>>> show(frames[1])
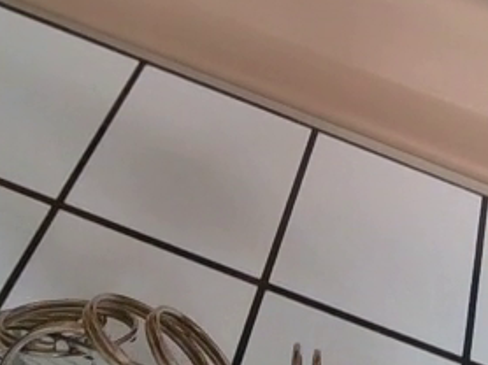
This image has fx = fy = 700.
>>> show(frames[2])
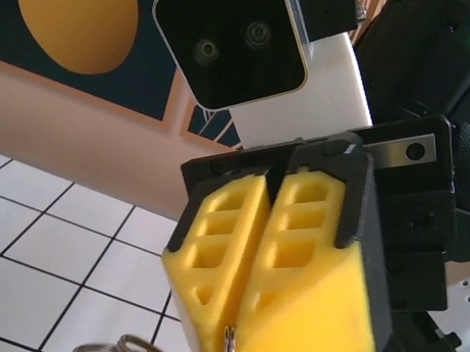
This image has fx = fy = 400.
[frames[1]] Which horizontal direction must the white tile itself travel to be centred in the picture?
Left.
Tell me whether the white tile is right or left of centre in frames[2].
Left.
